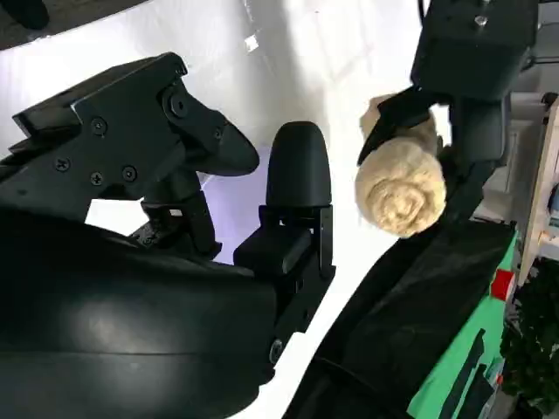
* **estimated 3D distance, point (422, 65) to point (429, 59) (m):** 0.005
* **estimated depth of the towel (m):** 0.220
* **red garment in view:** False.
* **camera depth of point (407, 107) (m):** 0.248
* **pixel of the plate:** No plate in view.
